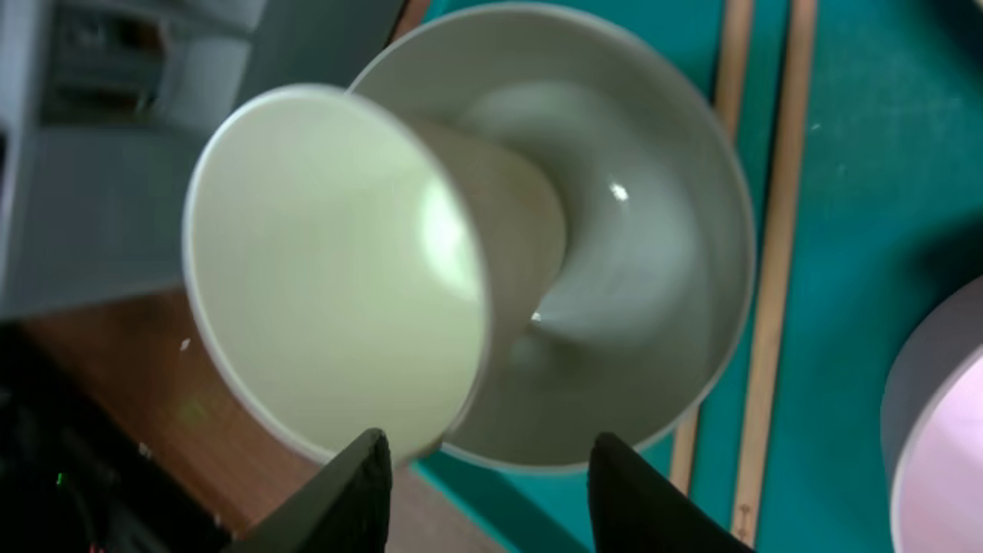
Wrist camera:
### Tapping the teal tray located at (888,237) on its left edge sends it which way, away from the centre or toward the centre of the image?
Away from the centre.

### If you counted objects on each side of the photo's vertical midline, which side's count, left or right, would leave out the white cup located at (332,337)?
Right.

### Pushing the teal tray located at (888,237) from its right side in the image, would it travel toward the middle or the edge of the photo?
The middle.

